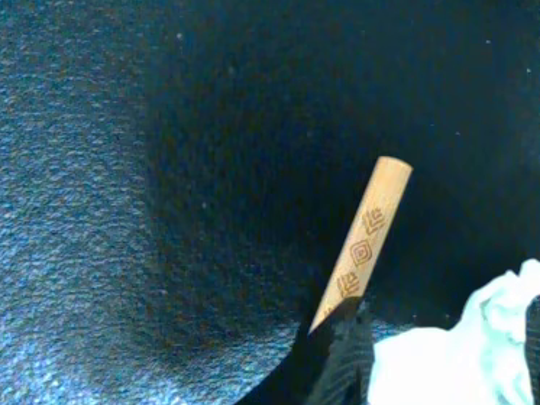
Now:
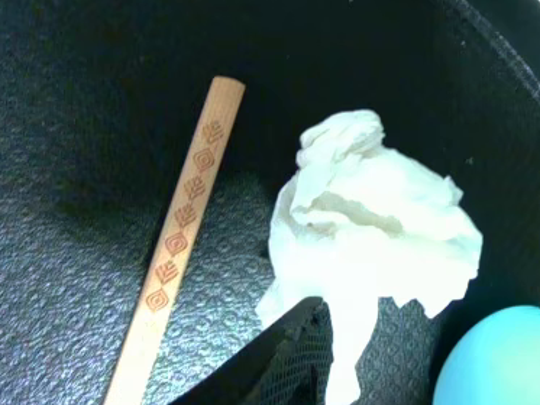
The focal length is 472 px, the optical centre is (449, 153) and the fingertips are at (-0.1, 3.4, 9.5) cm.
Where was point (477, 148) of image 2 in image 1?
out of view
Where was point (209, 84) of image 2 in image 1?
[374, 164]
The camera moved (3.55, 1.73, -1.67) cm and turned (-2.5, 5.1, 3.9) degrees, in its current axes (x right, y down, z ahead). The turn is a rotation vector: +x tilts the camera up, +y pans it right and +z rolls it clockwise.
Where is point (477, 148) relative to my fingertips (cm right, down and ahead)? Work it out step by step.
In image 1: out of view, so can't triangulate
Estimated depth ≈ 15.7 cm
Right of the camera = (x - centre x) · depth / focal length = (477 - 449) · 15.7 / 472 = 0.9 cm
Down from the camera = (y - centre y) · depth / focal length = (148 - 153) · 15.7 / 472 = -0.2 cm
Offset = (right, down, depth) - fingertips = (0.9, -0.2, 15.7) - (-0.1, 3.4, 9.5) = (1.0, -3.6, 6.2) cm
If I closed now, would that point be between the fingertips? no
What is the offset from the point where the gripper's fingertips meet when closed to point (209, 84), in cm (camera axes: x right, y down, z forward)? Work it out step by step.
In image 1: (374, 164)
Lens distortion: small
Corrected for the turn = (374, 164) rotated by (2.5, -5.1, -3.9) degrees = (330, 150)
Parallax in x = 330 - 209 = 121 px
Pixels from centre = 330 - 449 = -119 px
Depth = (focal length · move right - pixels from centre · move ahead) / parallax = (472 · 3.55 - (-119) · (-1.67)) / 121 = (1675.6 - 198.73) / 121 = 1476.87 / 121 = 12.2 cm
Right of the camera = (x - centre x) · depth / focal length = (209 - 449) · 12.2 / 472 = -6.2 cm
Down from the camera = (y - centre y) · depth / focal length = (84 - 153) · 12.2 / 472 = -1.8 cm
Offset = (right, down, depth) - fingertips = (-6.2, -1.8, 12.2) - (-0.1, 3.4, 9.5) = (-6.1, -5.2, 2.7) cm
If I closed now, would that point be between the fingertips? no
